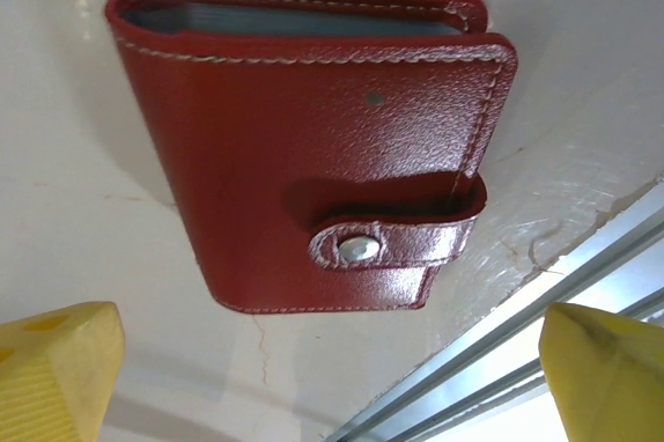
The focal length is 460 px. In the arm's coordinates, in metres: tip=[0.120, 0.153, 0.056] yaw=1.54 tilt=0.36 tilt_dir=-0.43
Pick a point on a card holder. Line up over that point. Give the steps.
Card holder: pixel (322, 117)
Going straight down, the gripper lands at: (346, 238)
Offset right in the image: about -0.006 m
Offset up in the image: about 0.035 m
Image right, in the arm's axes = (cos(yaw), sin(yaw)) = (cos(1.54), sin(1.54)) = (0.031, 1.000)
Image up, in the arm's axes = (-sin(yaw), cos(yaw)) = (-1.000, 0.031)
Move = offset right * image right + offset up * image up = -0.006 * (0.031, 1.000) + 0.035 * (-1.000, 0.031) = (-0.035, -0.005) m
Target = tip + move = (0.120, 0.153) + (-0.035, -0.005) = (0.085, 0.148) m
Length of the move = sqrt((-0.035)^2 + (-0.005)^2) = 0.035 m
Lined up before the move (within 0.02 m)? 0.035 >= 0.02, so no
